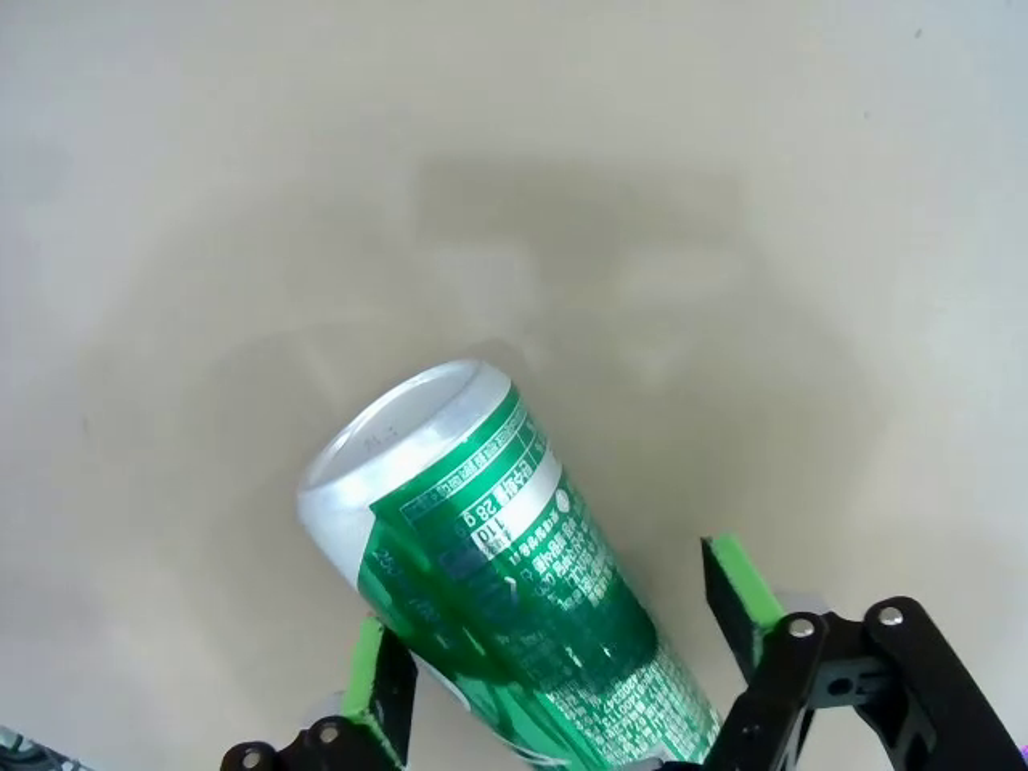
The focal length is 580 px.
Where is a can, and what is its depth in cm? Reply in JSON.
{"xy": [505, 587], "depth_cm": 9.3}
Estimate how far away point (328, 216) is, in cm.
11.3
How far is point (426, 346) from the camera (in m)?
0.124
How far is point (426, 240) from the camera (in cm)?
11.7
